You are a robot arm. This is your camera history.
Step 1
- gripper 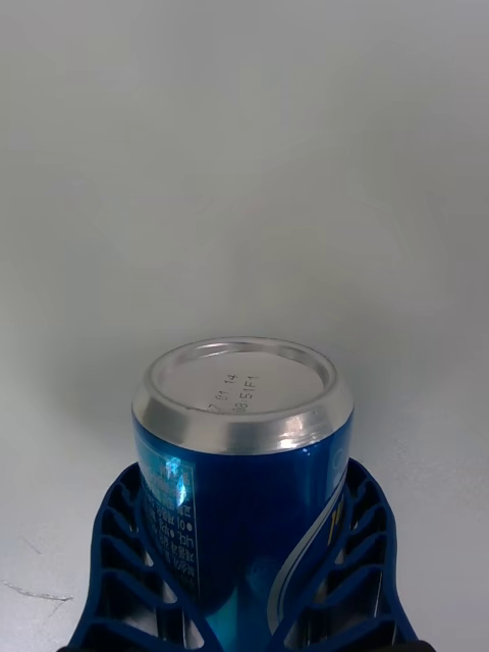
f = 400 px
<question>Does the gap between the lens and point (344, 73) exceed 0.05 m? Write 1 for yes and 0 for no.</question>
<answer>1</answer>
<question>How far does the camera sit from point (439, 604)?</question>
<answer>Its depth is about 0.149 m.</answer>
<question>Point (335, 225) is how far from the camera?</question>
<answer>Point (335, 225) sits about 0.119 m away.</answer>
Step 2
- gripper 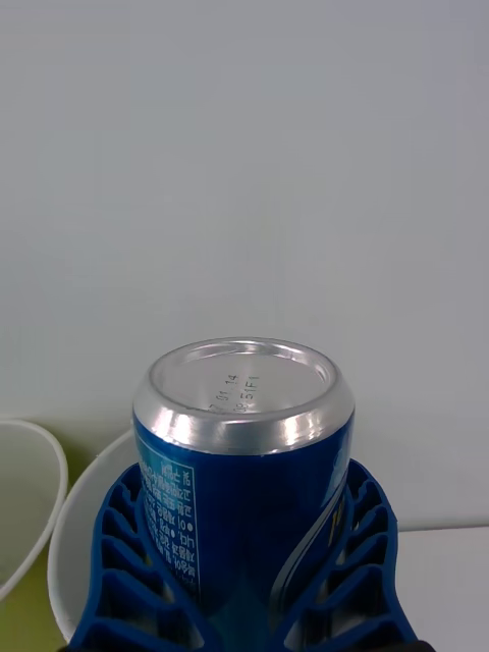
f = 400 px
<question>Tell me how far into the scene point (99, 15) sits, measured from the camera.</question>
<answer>0.211 m, roughly.</answer>
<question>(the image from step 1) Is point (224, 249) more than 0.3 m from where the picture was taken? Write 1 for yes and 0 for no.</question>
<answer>0</answer>
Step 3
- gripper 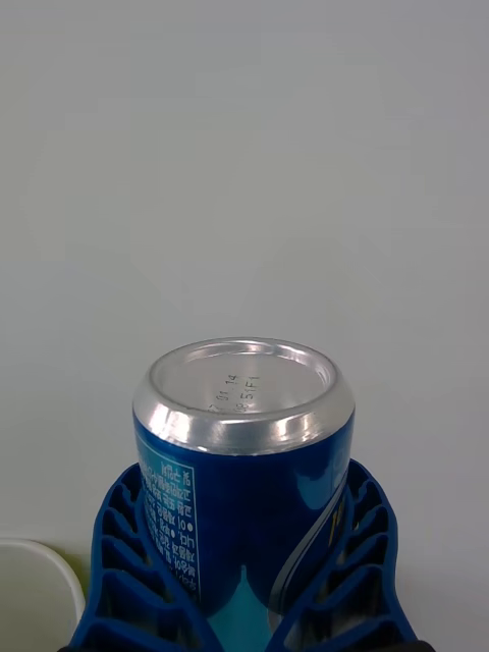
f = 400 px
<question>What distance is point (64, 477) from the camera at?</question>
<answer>Maybe 0.288 m.</answer>
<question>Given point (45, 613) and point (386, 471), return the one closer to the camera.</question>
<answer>The nearer one is point (386, 471).</answer>
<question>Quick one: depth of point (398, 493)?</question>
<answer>The camera is 0.249 m from point (398, 493).</answer>
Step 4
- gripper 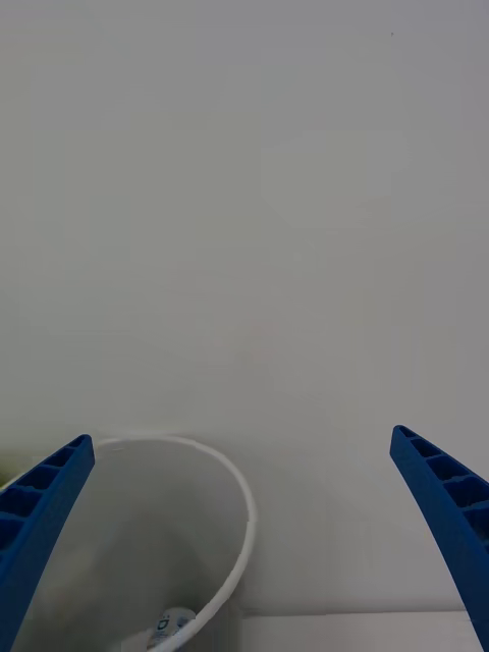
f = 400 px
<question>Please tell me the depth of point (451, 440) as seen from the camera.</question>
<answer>It's roughly 0.373 m from the lens.</answer>
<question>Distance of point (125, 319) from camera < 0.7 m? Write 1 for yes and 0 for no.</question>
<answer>1</answer>
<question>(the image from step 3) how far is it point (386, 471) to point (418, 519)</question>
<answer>About 0.041 m.</answer>
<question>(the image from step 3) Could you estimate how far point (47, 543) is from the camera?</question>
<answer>0.315 m or so.</answer>
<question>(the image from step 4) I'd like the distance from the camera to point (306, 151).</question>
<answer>0.291 m from the camera.</answer>
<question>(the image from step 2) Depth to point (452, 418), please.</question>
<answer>It's 0.377 m away.</answer>
